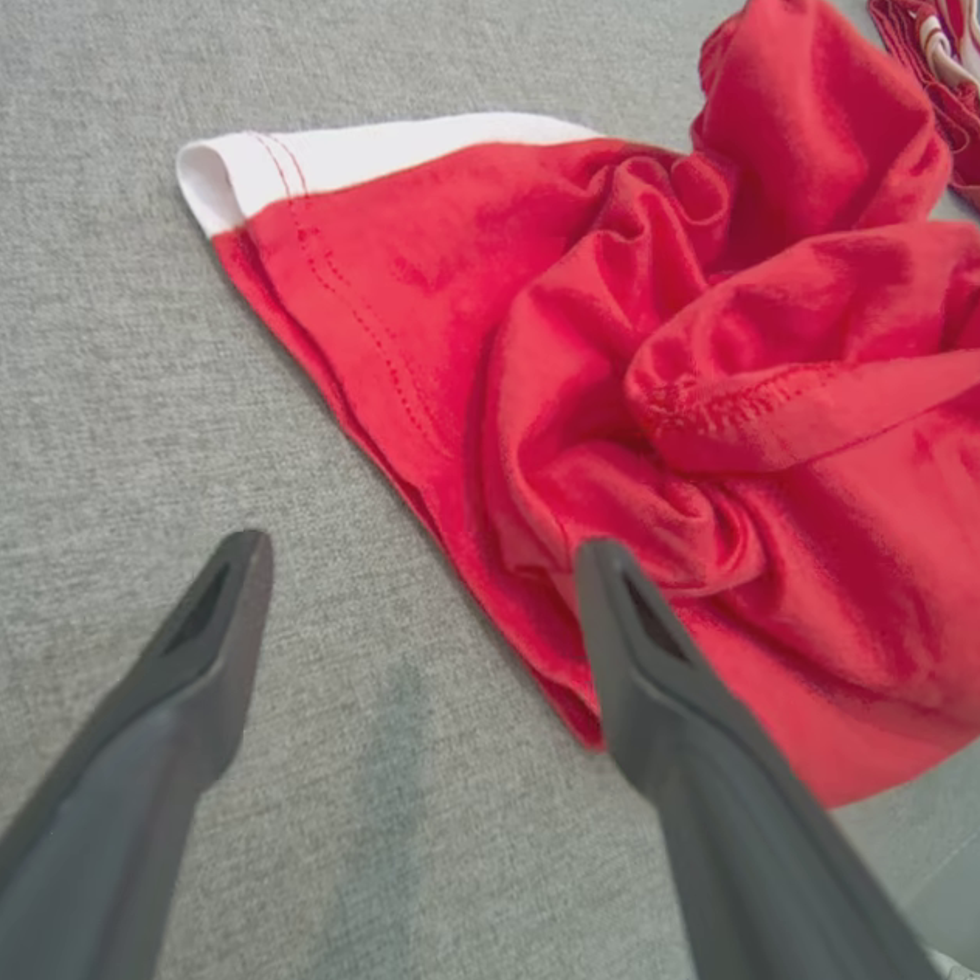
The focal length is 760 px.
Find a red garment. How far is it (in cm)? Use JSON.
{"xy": [672, 352], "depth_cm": 14.6}
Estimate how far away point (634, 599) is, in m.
0.09
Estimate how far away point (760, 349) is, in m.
0.15
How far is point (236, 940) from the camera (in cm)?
12.5
